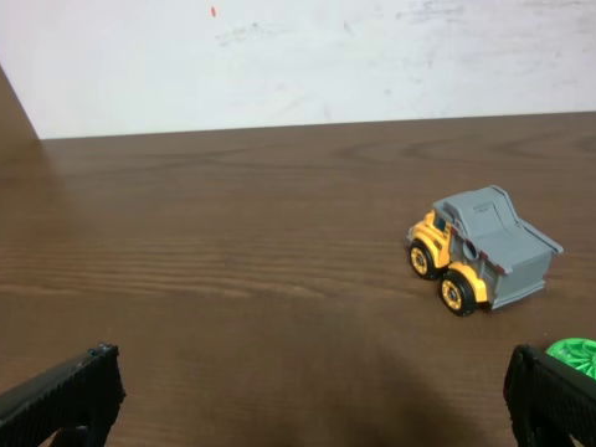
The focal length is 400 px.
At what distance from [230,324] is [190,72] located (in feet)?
1.37

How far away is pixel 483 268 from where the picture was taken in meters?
0.27

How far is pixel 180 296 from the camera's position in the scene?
1.136 feet

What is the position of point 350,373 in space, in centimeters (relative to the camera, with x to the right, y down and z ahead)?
(3.5, 10.0, 26.9)

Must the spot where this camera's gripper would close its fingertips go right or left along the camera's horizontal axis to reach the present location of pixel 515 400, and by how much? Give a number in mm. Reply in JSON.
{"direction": "right", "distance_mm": 48}

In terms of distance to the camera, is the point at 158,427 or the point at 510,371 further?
the point at 158,427

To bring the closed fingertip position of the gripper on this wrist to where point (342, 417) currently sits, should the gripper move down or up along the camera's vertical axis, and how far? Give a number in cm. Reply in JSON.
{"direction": "down", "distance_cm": 8.5}

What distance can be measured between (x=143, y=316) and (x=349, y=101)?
40.8 centimetres

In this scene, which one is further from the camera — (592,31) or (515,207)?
(592,31)

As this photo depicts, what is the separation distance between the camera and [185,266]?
37.8 cm

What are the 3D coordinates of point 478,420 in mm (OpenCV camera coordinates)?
(106, 116, 233)

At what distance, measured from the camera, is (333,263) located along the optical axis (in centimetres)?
35.8

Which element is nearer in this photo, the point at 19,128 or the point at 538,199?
the point at 538,199

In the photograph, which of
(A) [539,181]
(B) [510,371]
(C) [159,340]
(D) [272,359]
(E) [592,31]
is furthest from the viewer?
(E) [592,31]

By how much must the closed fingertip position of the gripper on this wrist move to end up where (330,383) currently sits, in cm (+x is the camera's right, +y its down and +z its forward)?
(2.1, 7.1, 16.9)

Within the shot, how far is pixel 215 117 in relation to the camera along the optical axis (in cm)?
62.5

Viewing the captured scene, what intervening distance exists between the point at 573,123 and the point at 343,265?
1.327 feet

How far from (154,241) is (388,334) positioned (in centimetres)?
25.3

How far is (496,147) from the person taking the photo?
1.622ft

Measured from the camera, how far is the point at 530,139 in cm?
50.2

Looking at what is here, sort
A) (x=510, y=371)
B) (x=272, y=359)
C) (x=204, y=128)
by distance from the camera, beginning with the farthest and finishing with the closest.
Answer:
(x=204, y=128) > (x=272, y=359) > (x=510, y=371)

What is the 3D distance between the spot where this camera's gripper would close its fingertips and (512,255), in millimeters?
213

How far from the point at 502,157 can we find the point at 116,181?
487 mm

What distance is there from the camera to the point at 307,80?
571 millimetres

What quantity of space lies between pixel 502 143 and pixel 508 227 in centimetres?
27.4

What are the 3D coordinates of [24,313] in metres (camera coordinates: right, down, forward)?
(-0.237, 0.078, 0.351)

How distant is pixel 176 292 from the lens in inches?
13.83
